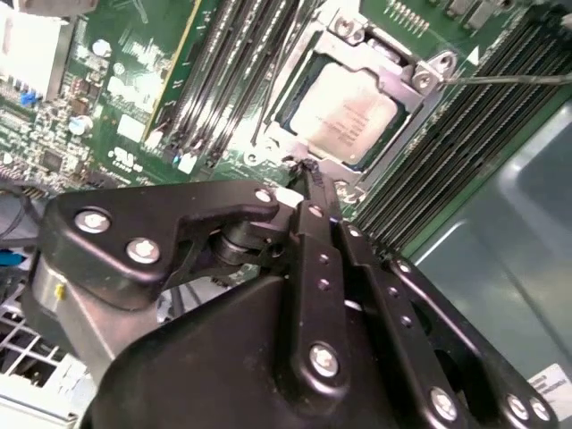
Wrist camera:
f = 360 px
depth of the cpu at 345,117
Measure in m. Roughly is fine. 0.18
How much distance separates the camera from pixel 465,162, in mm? 193
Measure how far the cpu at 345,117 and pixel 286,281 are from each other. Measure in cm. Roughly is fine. 12
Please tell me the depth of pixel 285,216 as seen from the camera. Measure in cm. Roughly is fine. 12
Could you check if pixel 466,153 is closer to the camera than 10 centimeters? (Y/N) N
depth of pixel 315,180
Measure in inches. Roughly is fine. 6
